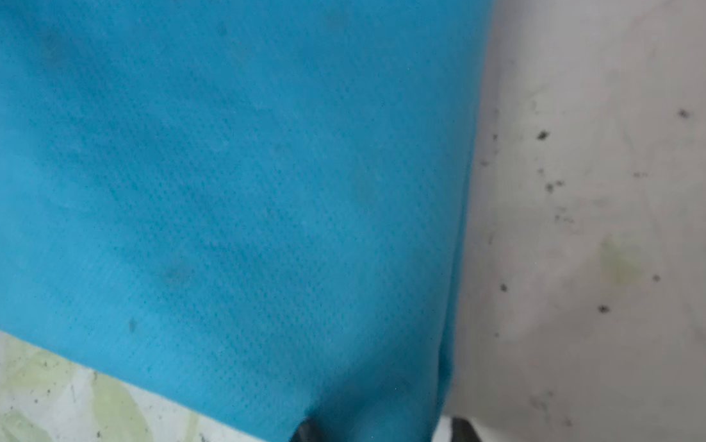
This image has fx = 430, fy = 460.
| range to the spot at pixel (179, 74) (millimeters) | 90 |
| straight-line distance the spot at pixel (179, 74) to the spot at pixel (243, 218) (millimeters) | 31 |
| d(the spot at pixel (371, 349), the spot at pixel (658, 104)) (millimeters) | 71 |
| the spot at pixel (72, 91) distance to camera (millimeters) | 94 |
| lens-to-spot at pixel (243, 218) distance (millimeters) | 91 |
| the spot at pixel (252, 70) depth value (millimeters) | 86 |
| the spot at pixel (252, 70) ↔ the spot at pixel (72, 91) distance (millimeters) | 40 |
